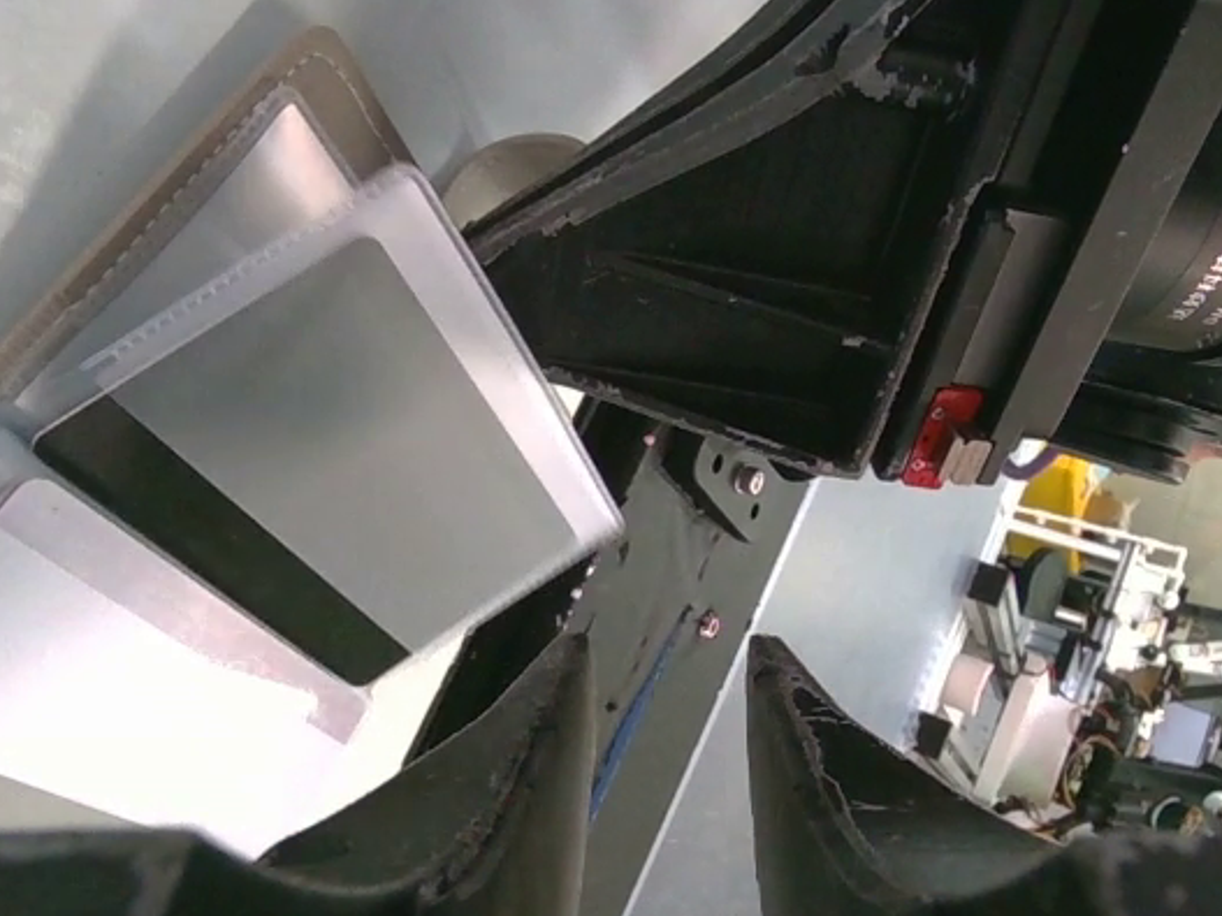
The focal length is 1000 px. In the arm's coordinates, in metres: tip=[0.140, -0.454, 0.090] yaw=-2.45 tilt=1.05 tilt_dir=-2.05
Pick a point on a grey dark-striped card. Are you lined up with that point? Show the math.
Grey dark-striped card: pixel (362, 441)
Where the gripper would land if lowered vertically: (369, 544)
Gap right in the image ~ 0.000 m
Gap up in the image ~ 0.021 m
Image right, in the arm's axes = (cos(yaw), sin(yaw)) = (cos(-2.45), sin(-2.45)) = (-0.770, -0.638)
Image up, in the arm's axes = (-sin(yaw), cos(yaw)) = (0.638, -0.770)
Move = gap right * image right + gap up * image up = 0.000 * (-0.770, -0.638) + 0.021 * (0.638, -0.770) = (0.013, -0.016) m
Goal = tip + move = (0.140, -0.454) + (0.013, -0.016) = (0.153, -0.470) m
Distance to move = sqrt(0.013**2 + (-0.016)**2) = 0.021 m
Lined up (within 0.02 m)? 0.021 >= 0.02, so no
